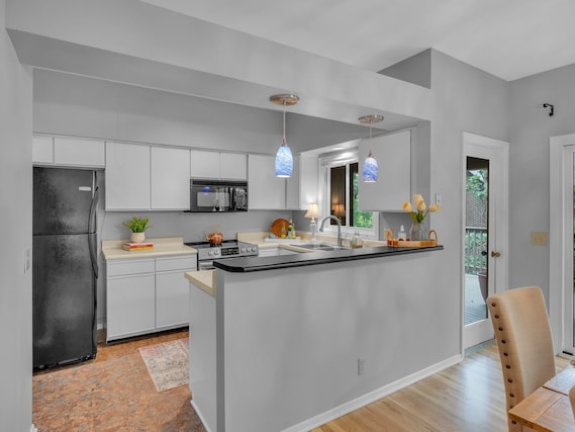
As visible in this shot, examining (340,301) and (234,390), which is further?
(340,301)

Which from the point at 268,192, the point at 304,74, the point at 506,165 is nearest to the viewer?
the point at 304,74

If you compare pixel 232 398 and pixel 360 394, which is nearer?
pixel 232 398

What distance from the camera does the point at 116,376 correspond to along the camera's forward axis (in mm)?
2749

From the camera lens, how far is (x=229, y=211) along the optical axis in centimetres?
438

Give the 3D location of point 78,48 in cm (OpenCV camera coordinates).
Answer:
(-99, -79, 154)

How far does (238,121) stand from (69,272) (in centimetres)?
270

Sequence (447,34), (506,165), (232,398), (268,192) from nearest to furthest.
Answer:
(232,398) < (447,34) < (506,165) < (268,192)

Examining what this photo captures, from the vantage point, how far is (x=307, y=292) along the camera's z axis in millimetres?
2151

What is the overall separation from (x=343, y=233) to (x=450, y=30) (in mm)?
2403

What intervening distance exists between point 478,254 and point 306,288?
8.11ft

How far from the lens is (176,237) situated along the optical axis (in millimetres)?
4229

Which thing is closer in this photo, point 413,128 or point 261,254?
point 413,128

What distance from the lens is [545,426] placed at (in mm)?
1039

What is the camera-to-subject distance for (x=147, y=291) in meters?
3.52

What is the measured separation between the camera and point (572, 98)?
324 centimetres

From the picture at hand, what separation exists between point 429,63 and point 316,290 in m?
2.25

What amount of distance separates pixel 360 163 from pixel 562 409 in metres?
2.69

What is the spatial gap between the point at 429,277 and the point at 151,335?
293 cm

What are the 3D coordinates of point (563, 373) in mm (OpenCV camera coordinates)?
(1110, 636, 1391)

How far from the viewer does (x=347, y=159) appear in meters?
4.37

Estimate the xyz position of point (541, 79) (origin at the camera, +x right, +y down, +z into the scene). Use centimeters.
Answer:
(254, -137, 345)

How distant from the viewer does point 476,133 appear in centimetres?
338
